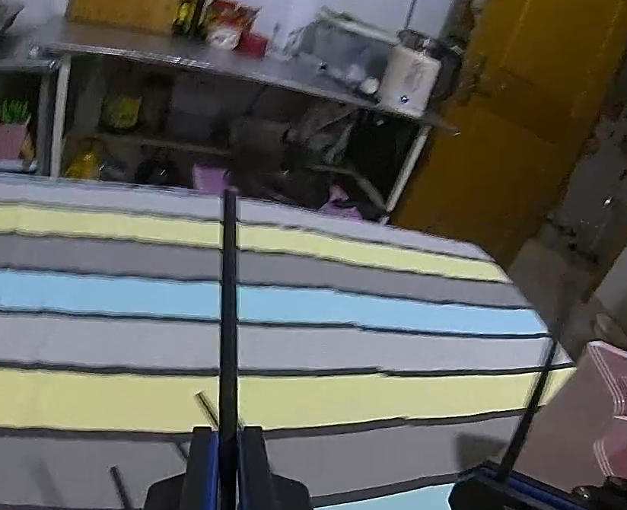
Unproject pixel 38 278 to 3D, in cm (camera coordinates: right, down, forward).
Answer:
(-21.5, 1.4, 32.3)

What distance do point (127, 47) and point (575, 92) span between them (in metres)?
1.626

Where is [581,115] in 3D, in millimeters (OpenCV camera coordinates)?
(1157, -618, 1695)

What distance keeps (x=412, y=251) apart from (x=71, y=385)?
1.470 feet

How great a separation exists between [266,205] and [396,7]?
1.371m

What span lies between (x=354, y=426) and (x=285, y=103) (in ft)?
4.487

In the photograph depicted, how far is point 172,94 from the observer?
133.4 centimetres

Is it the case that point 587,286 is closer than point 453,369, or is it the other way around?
point 453,369

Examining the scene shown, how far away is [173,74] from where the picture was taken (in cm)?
131.0

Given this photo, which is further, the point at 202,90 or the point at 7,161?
the point at 202,90

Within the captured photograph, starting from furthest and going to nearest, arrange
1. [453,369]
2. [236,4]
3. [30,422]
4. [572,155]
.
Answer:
1. [572,155]
2. [236,4]
3. [453,369]
4. [30,422]

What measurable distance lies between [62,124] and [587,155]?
11.668 feet

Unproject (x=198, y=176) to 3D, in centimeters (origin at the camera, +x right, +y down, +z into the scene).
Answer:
(-34.8, -24.6, 140.2)

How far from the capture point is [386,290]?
49.2cm

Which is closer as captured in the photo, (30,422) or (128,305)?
(30,422)

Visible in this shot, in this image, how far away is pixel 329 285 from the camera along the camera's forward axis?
0.456 meters

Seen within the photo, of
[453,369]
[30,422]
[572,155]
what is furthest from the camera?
[572,155]

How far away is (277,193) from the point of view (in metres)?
1.350

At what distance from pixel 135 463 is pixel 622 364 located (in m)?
0.346

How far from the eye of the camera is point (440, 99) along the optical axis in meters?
1.301

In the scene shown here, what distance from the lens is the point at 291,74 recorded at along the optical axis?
122.9 centimetres

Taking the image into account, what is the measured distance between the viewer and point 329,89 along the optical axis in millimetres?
1208

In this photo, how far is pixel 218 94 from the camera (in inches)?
54.93
